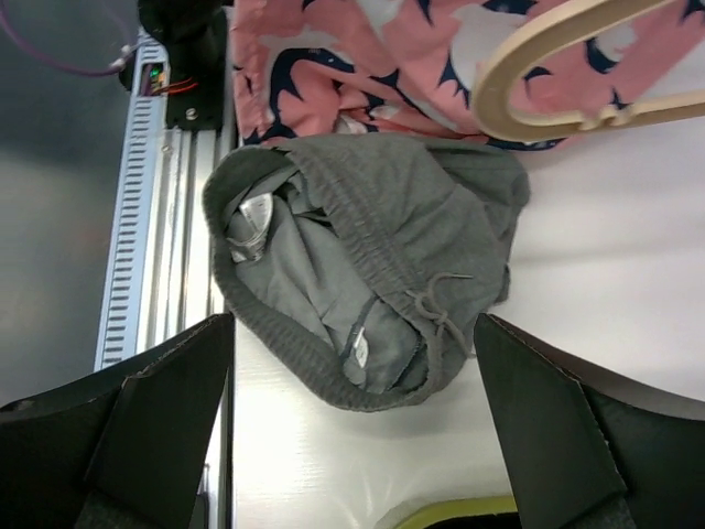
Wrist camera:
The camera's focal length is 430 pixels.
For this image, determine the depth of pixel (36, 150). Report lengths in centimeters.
51.9 centimeters.

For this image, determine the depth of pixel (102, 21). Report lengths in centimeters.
59.7 centimeters.

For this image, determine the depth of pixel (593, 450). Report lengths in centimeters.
7.6 centimeters.

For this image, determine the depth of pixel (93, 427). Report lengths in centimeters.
7.2 centimeters.

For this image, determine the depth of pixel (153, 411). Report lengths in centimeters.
9.4 centimeters.

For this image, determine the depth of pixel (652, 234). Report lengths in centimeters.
51.1 centimeters.

